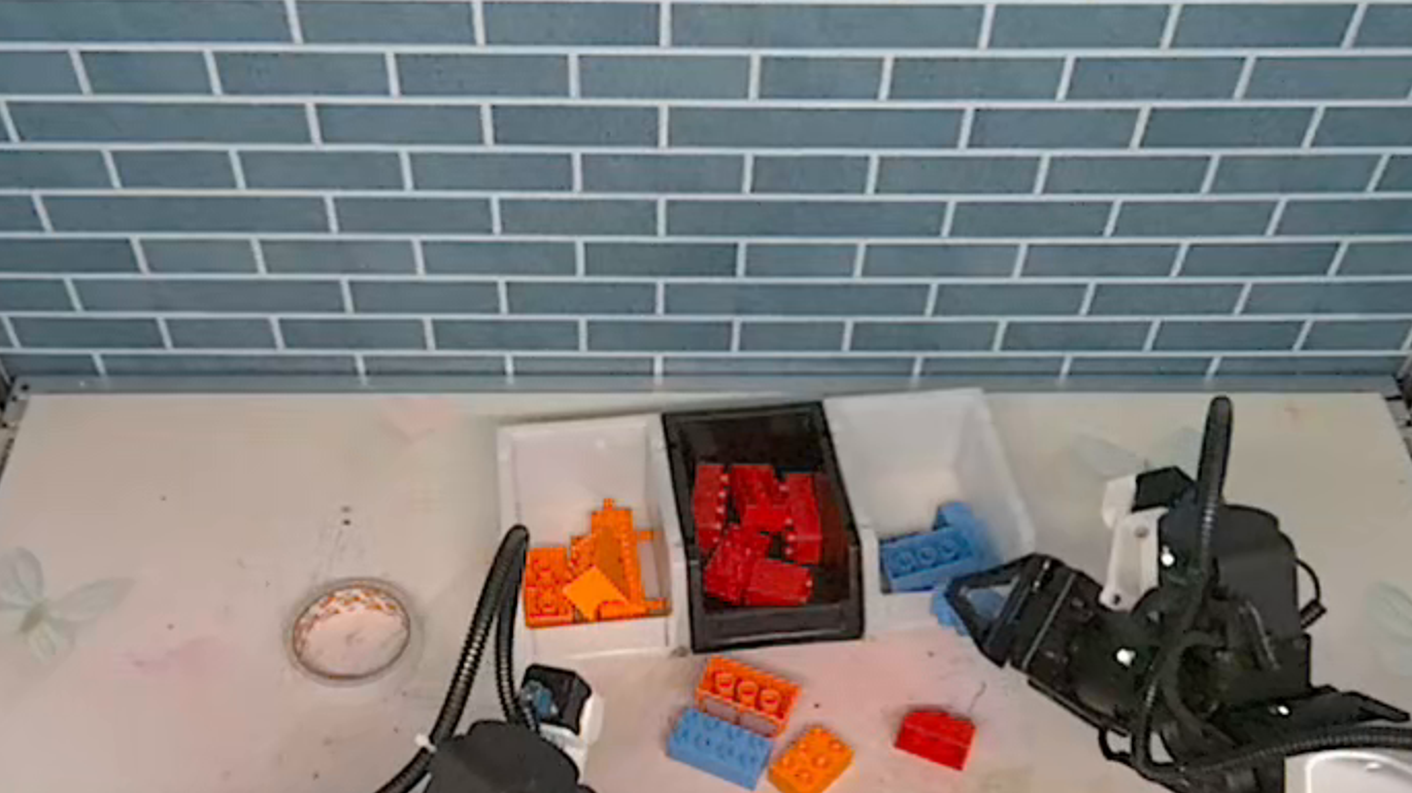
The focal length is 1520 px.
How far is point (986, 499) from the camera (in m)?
1.109
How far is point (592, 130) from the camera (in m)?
1.085
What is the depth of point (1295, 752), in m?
0.663
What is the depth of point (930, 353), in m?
1.263
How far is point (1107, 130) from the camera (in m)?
1.084
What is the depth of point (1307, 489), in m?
1.188
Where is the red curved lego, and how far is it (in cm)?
(920, 732), 102.0 cm
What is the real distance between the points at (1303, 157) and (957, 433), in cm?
31.6
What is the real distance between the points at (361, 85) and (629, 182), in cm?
20.2
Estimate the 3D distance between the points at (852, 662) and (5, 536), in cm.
63.9
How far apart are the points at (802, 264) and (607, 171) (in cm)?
17.3
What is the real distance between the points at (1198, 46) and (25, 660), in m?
0.921
